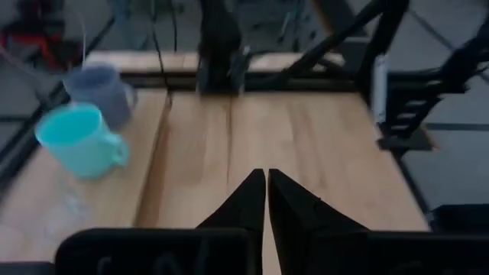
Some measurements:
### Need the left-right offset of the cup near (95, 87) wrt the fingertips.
Approximately 0.278 meters to the left.

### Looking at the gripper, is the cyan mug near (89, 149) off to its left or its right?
Left, judging by the image.

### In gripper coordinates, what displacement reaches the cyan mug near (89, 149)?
Go 0.232 meters to the left, 0.074 meters down and 0.222 meters forward.

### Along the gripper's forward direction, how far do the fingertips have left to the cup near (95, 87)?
About 0.342 meters.

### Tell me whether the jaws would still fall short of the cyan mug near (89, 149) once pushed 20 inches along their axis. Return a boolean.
False

